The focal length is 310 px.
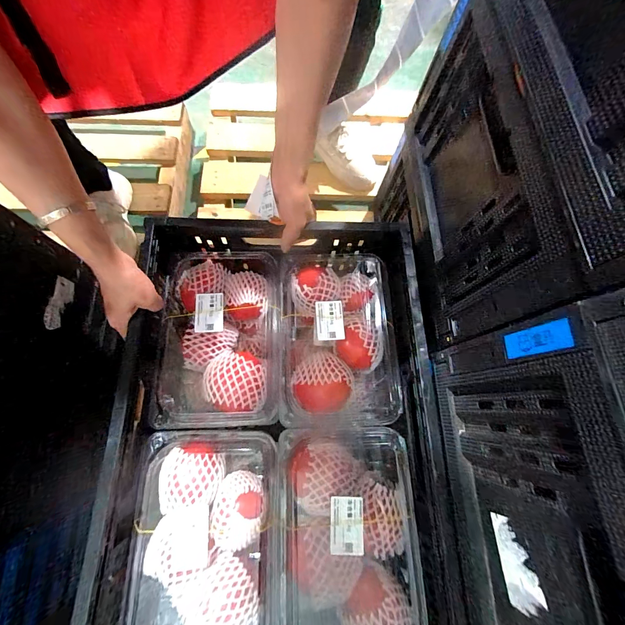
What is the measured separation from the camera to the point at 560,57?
0.233 meters

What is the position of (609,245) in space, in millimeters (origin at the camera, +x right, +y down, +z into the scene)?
(183, -42, 194)

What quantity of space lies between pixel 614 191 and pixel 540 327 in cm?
9.9

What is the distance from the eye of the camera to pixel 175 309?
1.614 feet

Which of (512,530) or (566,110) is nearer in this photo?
(566,110)

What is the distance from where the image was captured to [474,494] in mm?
342

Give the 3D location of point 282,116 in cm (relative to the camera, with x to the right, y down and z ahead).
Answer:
(-3.7, -23.8, 36.1)

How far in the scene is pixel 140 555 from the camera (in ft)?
1.271

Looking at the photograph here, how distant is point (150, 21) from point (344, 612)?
2.427 ft

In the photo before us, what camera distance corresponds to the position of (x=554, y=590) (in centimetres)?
25.0

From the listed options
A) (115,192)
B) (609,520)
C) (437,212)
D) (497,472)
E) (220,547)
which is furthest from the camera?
(115,192)

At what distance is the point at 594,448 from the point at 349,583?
0.328 metres

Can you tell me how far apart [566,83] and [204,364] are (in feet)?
1.612

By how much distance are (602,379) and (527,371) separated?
66 millimetres

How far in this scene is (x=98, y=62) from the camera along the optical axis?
0.337 m

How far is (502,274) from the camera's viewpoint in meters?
0.300

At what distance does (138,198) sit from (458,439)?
2.613ft

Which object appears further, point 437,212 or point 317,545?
point 437,212

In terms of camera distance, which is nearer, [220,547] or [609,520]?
[609,520]

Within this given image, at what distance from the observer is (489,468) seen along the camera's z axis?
318 millimetres

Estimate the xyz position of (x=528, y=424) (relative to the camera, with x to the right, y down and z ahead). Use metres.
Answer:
(0.175, 0.090, 0.262)

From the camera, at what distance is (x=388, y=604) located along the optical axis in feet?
1.250

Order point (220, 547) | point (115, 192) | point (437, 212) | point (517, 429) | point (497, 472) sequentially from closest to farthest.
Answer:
point (517, 429)
point (497, 472)
point (220, 547)
point (437, 212)
point (115, 192)
